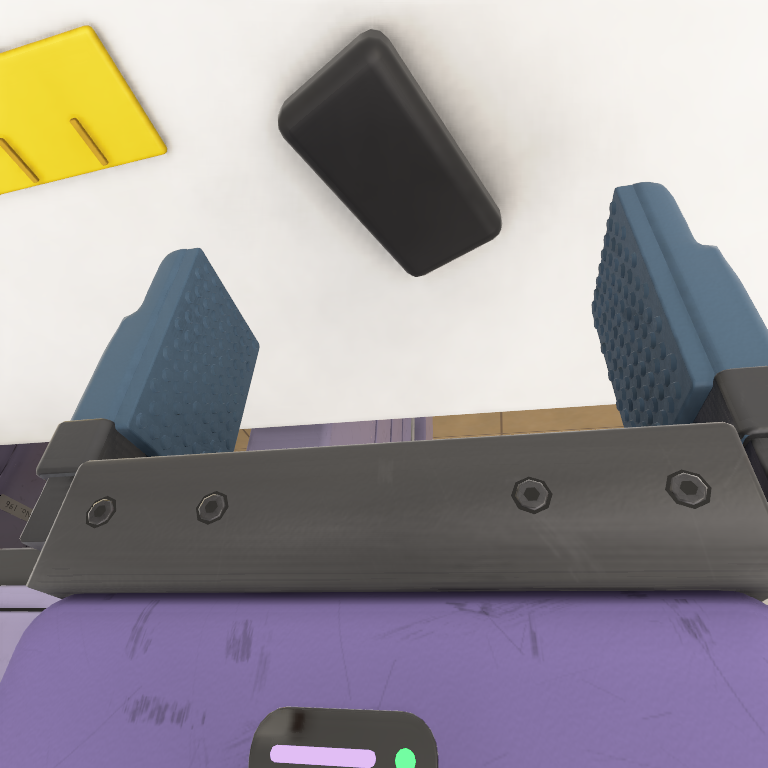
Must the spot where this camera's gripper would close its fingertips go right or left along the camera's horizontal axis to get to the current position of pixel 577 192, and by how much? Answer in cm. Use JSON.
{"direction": "right", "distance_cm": 5.5}

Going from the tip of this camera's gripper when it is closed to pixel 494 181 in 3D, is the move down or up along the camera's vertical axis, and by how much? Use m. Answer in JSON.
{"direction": "up", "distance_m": 0.036}

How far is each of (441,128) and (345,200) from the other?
0.03 metres

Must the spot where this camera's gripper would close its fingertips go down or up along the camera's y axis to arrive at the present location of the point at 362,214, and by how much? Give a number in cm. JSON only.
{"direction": "up", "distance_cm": 2.4}

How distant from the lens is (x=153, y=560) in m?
0.07

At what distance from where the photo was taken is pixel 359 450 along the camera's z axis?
70 millimetres

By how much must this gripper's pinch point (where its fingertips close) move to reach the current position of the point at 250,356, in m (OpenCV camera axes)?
(-0.044, 0.019, 0.016)

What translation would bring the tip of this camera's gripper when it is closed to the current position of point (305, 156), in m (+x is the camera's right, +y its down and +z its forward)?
(-0.027, -0.035, 0.008)

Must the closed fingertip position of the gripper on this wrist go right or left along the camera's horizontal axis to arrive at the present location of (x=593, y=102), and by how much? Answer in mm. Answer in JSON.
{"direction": "right", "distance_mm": 51}

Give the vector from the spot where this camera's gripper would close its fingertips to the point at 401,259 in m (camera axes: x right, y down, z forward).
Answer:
(0.000, -0.014, 0.035)

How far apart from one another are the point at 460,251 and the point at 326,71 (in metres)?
0.06

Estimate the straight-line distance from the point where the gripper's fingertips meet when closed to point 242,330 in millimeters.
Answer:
48

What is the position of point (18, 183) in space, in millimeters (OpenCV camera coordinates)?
(-117, -64, 159)

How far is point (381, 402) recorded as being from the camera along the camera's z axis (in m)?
0.26

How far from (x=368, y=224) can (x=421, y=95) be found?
3.9cm

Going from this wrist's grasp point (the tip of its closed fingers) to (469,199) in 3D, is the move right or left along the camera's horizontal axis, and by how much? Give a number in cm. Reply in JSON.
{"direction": "right", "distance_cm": 1.9}

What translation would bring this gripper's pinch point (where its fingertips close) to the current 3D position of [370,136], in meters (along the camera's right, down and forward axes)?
(-0.009, -0.038, 0.002)

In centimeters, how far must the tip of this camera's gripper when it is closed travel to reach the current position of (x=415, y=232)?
3.3

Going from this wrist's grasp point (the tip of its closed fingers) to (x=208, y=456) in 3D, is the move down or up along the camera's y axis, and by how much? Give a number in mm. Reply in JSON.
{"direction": "down", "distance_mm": 38}

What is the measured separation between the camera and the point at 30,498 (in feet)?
2.31
